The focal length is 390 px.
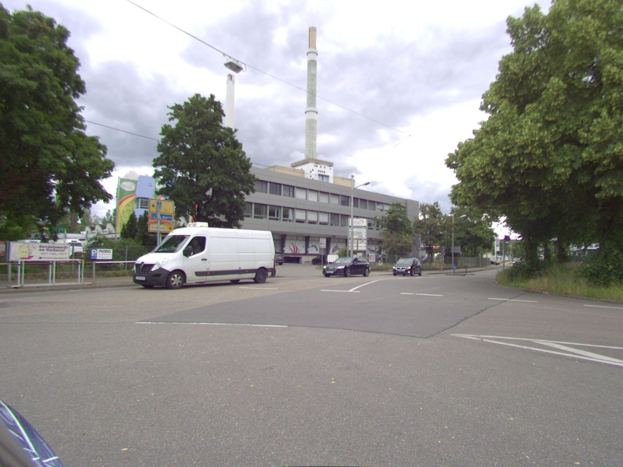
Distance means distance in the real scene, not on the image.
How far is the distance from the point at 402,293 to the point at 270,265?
21.5 ft

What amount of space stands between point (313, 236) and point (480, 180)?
145 ft

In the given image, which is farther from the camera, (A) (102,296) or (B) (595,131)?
(B) (595,131)

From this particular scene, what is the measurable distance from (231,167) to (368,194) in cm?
4481

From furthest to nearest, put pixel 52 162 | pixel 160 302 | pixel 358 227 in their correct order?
pixel 358 227, pixel 52 162, pixel 160 302

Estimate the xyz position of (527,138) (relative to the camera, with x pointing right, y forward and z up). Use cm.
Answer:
(820, 1445, 351)

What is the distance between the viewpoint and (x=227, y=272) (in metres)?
16.1

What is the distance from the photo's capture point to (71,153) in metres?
17.7

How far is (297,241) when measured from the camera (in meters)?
60.6

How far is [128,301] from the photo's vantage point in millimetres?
10950

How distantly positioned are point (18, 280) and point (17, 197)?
6785 mm

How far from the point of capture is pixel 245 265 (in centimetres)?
1701

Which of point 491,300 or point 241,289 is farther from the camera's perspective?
point 241,289

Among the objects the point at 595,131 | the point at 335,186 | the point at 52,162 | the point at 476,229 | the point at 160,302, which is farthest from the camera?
the point at 476,229

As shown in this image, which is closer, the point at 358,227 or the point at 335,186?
the point at 358,227

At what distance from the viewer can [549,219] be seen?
2430 cm

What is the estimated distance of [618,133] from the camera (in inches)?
507

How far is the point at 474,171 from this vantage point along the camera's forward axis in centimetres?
1619

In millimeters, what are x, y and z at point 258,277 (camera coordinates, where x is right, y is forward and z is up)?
(-2386, 17582, -1919)

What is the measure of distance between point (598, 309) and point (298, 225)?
156 ft

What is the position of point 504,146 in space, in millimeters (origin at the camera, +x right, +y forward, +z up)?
(7956, 15672, 3479)

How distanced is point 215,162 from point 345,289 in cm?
1366

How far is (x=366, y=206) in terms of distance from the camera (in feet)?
226
